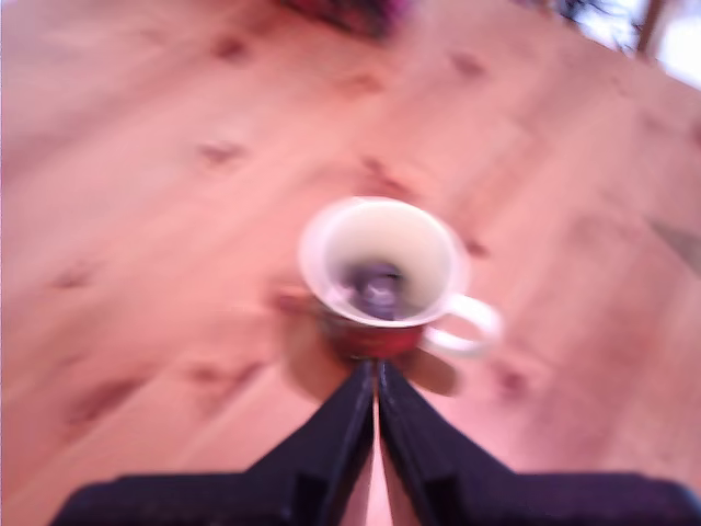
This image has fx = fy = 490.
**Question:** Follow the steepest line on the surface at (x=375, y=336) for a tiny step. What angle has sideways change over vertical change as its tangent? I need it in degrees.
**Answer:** 6 degrees

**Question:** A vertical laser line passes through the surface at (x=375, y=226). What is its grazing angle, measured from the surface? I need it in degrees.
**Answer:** 8 degrees

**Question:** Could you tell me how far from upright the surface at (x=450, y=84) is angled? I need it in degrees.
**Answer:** 90 degrees

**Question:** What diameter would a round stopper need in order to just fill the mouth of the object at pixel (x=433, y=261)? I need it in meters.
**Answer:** 0.076 metres

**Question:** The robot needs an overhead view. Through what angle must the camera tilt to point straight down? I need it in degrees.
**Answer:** 35 degrees

